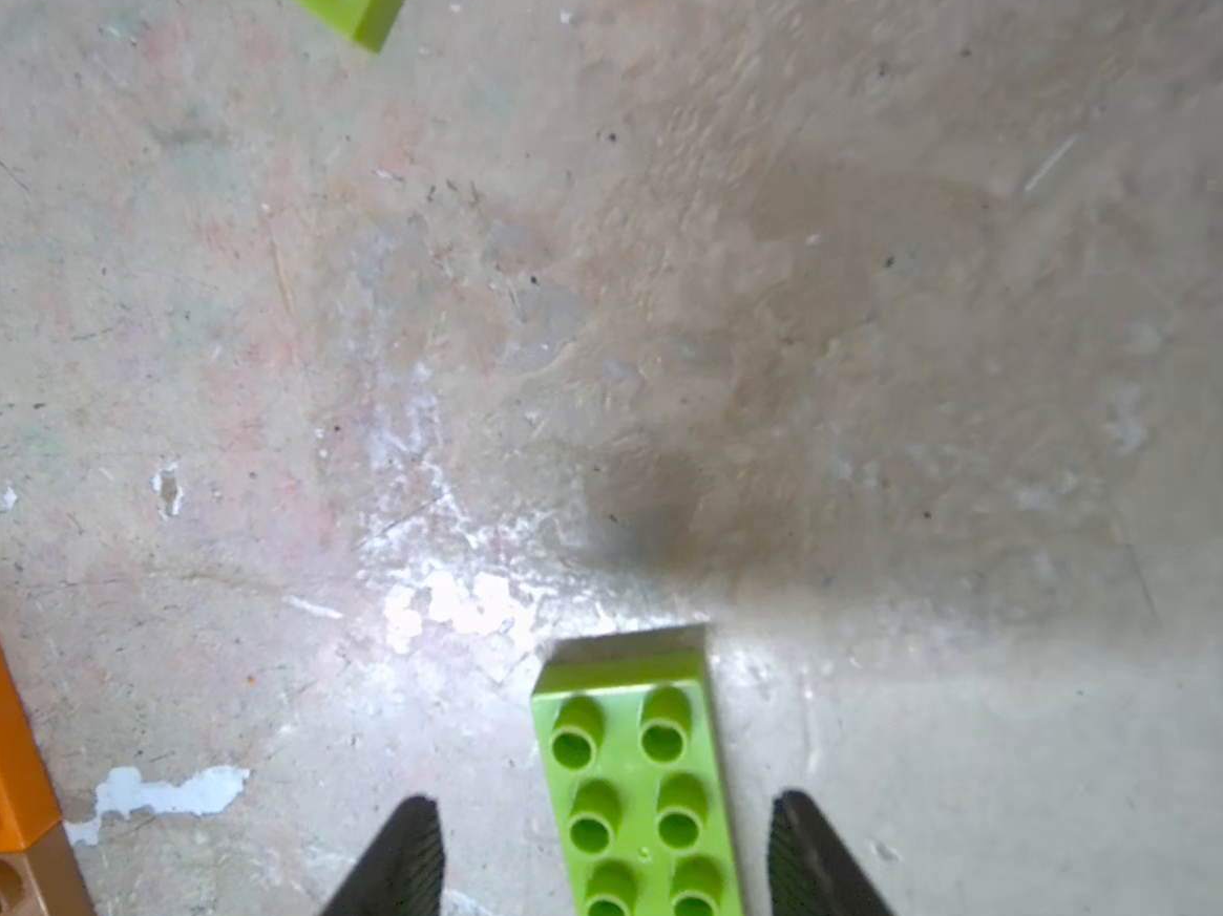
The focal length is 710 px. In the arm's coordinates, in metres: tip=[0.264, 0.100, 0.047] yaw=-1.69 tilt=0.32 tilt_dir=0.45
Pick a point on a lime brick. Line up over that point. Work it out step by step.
Lime brick: pixel (641, 851)
Where the gripper would land: (632, 713)
Gap right in the picture ≈ 0.001 m
Gap up in the picture ≈ -0.027 m
Picture right, in the arm's axes = (cos(yaw), sin(yaw)) = (cos(-1.69), sin(-1.69)) = (-0.119, -0.993)
Picture up, in the arm's axes = (-sin(yaw), cos(yaw)) = (0.993, -0.119)
Move = gap right × picture right + gap up × picture up = 0.001 × (-0.119, -0.993) + (-0.027) × (0.993, -0.119) = (-0.027, 0.002) m
Target = tip + move = (0.264, 0.100) + (-0.027, 0.002) = (0.237, 0.102) m
Length of the move = √((-0.027)² + 0.002²) = 0.027 m
Lined up already (within 0.02 m)? 0.027 ≥ 0.02, so no
